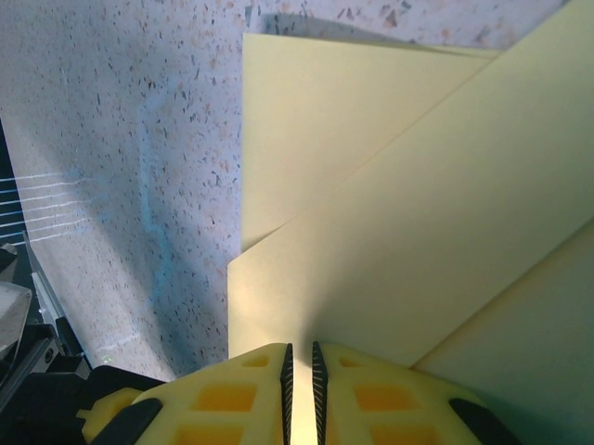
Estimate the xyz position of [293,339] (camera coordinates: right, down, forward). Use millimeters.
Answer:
(-1, 32, 101)

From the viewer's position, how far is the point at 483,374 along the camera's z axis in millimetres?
64

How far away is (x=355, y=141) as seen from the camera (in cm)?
7.2

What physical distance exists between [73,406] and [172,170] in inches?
3.60

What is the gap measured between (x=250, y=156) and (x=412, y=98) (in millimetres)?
49

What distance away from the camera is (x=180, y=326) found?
167 millimetres

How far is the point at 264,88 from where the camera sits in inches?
3.47

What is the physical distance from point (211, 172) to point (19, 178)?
493 mm

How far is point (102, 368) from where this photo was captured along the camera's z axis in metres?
0.143

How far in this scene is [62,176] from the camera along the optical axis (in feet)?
0.910

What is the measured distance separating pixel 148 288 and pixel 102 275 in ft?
0.303

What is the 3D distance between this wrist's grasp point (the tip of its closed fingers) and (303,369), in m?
0.010

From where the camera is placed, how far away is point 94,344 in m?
0.346

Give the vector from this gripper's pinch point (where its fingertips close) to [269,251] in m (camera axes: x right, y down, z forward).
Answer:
(-0.009, -0.028, 0.007)

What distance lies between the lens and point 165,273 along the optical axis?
0.165 metres

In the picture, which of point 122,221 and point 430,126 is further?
point 122,221

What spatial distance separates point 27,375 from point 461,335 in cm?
15.9

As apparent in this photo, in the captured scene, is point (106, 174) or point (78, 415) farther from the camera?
point (106, 174)

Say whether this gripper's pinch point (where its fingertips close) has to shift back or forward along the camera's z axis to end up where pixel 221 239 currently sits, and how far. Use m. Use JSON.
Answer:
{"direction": "forward", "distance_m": 0.028}

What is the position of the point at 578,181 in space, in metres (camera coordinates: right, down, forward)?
(0.037, -0.006, 0.048)

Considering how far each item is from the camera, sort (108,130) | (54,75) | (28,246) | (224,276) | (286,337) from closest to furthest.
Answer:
(286,337) → (224,276) → (108,130) → (54,75) → (28,246)

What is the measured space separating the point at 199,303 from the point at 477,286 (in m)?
0.112

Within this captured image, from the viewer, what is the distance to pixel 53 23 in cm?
20.3

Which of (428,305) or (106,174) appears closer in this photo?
(428,305)

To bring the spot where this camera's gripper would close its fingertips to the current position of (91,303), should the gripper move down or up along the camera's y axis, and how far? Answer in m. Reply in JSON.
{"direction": "down", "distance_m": 0.031}

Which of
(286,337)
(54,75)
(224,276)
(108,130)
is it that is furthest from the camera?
(54,75)

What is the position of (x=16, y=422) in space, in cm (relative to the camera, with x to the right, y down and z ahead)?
(-9.4, 6.5, 12.0)
